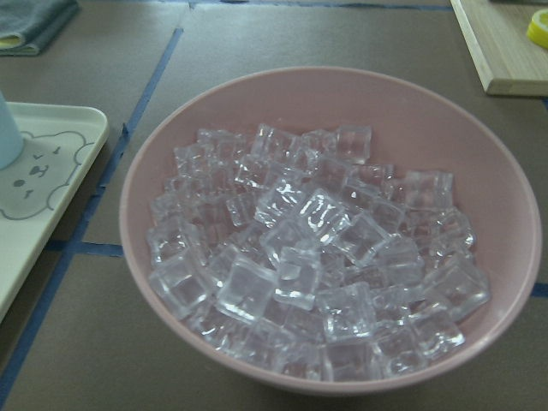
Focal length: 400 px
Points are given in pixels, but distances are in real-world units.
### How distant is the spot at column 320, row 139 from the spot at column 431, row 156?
7.3 centimetres

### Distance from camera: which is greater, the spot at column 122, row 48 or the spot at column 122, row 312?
the spot at column 122, row 48

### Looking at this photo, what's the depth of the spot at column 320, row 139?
27.2 centimetres

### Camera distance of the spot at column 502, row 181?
21.9 centimetres

